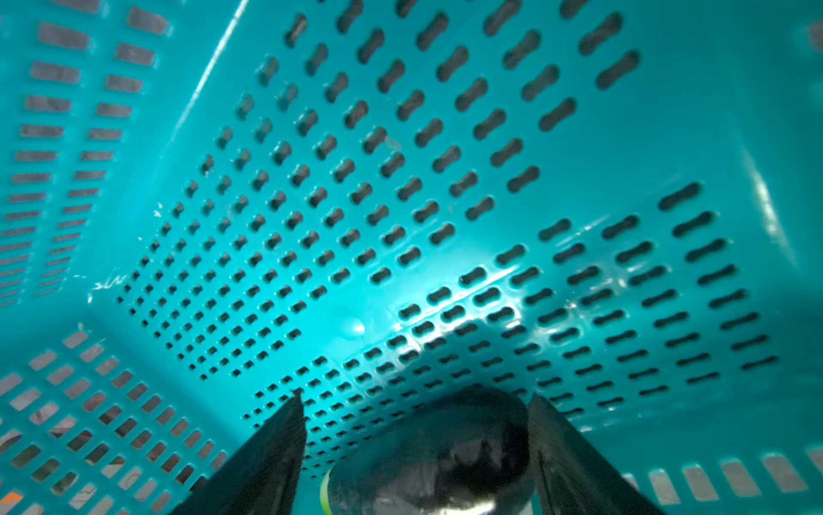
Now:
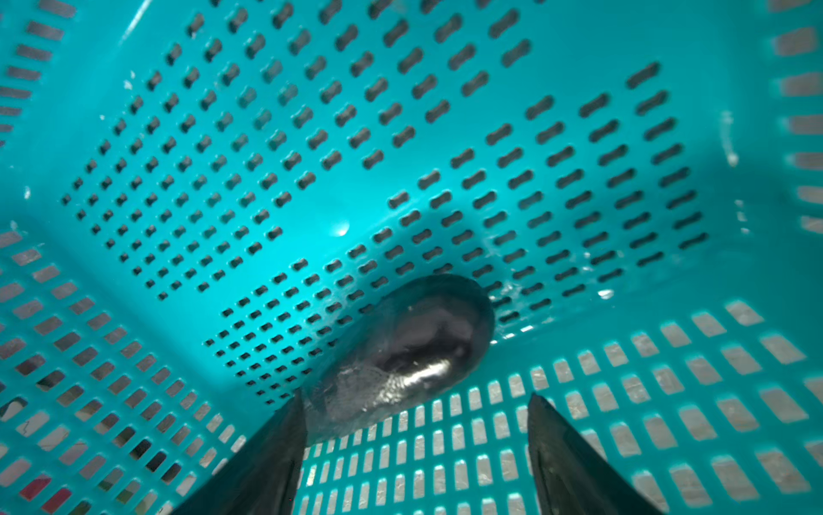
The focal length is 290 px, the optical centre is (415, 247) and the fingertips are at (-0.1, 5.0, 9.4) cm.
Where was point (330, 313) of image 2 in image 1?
[353, 403]
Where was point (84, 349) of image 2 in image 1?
[140, 434]
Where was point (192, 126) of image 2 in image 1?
[213, 246]
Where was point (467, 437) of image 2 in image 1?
out of view
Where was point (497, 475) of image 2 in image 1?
out of view
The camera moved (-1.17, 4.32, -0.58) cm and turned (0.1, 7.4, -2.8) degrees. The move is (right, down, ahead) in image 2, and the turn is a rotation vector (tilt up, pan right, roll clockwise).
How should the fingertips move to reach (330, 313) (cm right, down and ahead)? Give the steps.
Same point in image 1: (353, 403)
Lens distortion: small
Without the rotation = (353, 403) rotated by (-0.1, -7.4, 2.8) degrees = (304, 405)
Shift in y = 405 - 313 = 92 px
Pixels from centre = 405 - 247 = 158 px
Depth = (focal length * move down - pixels from centre * move ahead) / shift = (290 * 4.32 - 158 * (-0.58)) / 92 = (1252.8 - (-91.64)) / 92 = 1344.44 / 92 = 14.6 cm
Right of the camera: about -4.3 cm
Down from the camera: about 3.1 cm
Offset = (right, down, depth) - fingertips = (-4.3, 3.1, 14.6) - (-0.1, 5.0, 9.4) = (-4.2, -1.9, 5.2) cm
Between the fingers? no
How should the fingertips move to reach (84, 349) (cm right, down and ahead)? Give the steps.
Same point in image 1: (140, 434)
Lens distortion: small, but non-square pixels can throw off triangulation
Depth by eye: about 15.2 cm
Right of the camera: about -17.4 cm
Down from the camera: about 5.0 cm
Offset = (right, down, depth) - fingertips = (-17.4, 5.0, 15.2) - (-0.1, 5.0, 9.4) = (-17.3, 0.0, 5.8) cm
Between the fingers? no
